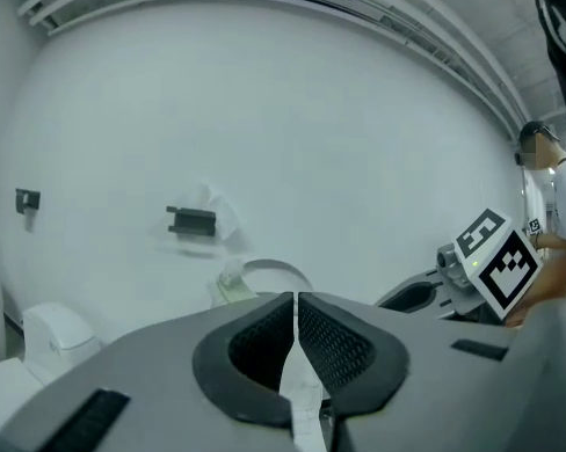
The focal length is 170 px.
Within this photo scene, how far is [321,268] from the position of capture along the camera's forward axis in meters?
0.783

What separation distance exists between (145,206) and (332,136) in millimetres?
893

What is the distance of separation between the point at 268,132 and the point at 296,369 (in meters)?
0.918

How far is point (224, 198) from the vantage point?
26.79 inches

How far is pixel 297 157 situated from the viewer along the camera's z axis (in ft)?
2.362

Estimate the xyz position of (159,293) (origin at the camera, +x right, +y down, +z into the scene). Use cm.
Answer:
(-53.8, 30.5, 66.7)

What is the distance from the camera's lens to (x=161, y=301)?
2.200 ft

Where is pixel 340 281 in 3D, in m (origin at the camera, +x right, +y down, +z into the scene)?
(0.273, 0.270, 0.807)

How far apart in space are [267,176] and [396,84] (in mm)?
1064

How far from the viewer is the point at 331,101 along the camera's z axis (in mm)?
723

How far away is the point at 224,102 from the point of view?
2.114 feet

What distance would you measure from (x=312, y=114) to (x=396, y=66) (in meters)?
0.855

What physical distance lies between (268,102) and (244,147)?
0.250 meters

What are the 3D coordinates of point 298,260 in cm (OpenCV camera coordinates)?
(6.7, 15.1, 76.0)

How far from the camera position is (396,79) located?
0.778 metres

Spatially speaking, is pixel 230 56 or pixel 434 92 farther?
pixel 434 92

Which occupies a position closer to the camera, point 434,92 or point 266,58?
point 266,58

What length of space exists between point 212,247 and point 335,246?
536 mm

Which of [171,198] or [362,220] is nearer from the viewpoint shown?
[171,198]

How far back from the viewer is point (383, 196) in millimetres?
817

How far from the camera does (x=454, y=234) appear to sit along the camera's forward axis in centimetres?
96.9
